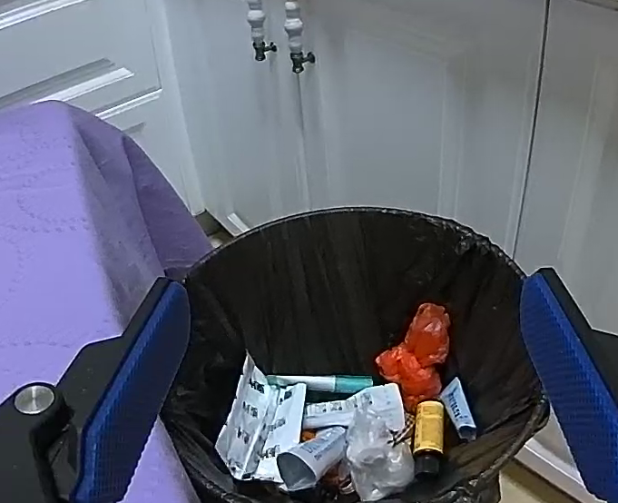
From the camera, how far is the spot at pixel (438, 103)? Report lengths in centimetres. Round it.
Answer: ~51 centimetres
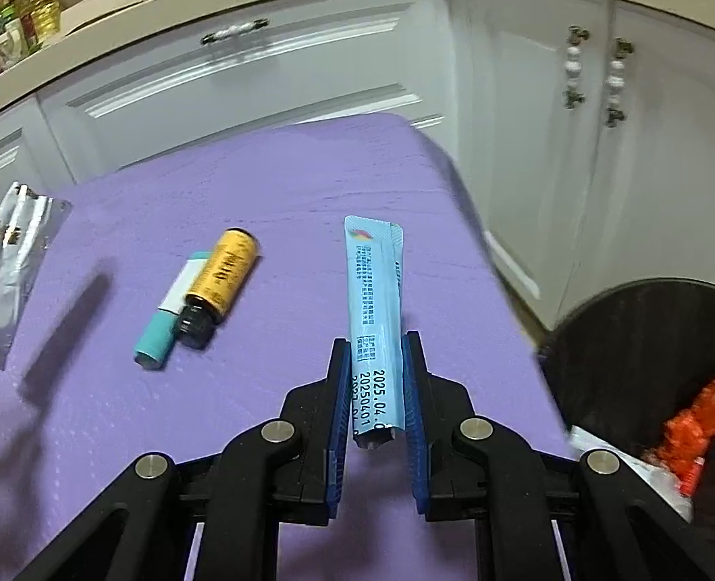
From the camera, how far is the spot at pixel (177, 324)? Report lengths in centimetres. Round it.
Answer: ~20 centimetres
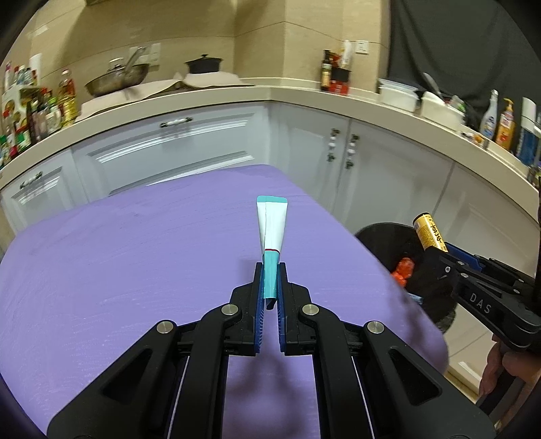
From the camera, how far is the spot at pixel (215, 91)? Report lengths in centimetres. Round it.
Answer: ~63 centimetres
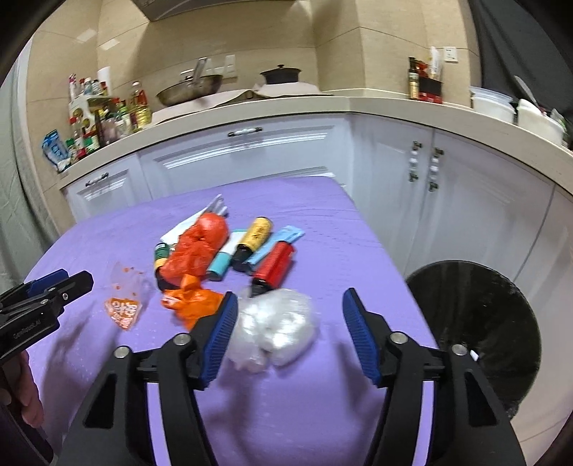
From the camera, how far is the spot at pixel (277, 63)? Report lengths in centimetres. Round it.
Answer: ~97 centimetres
